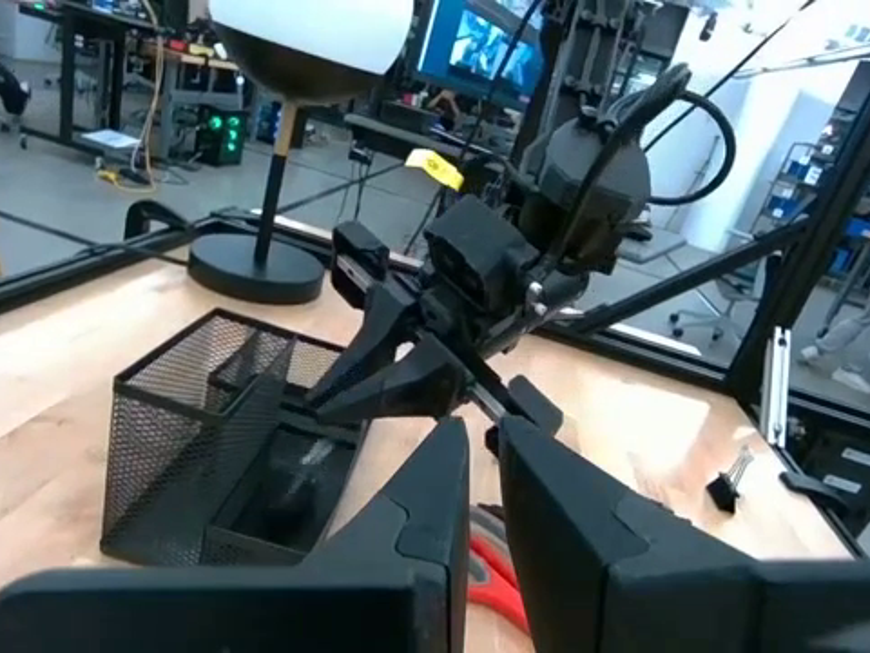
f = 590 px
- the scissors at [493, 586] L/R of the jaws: right
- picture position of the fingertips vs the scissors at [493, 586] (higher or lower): higher
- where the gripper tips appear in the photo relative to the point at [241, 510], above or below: above
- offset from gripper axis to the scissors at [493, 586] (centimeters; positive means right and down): (3, 19)
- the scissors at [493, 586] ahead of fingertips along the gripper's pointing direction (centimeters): 16
